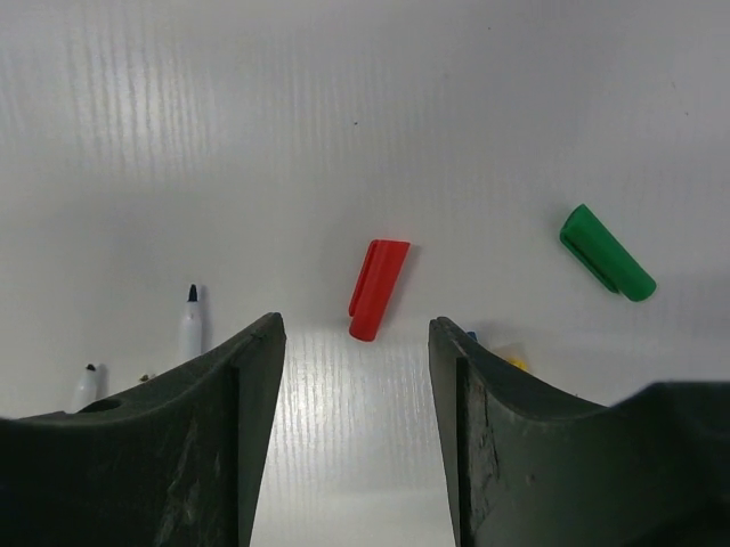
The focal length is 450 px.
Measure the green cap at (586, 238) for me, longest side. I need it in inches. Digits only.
1.6
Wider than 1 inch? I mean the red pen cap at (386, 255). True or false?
false
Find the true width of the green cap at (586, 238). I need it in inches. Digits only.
0.5
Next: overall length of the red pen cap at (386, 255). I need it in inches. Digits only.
1.6
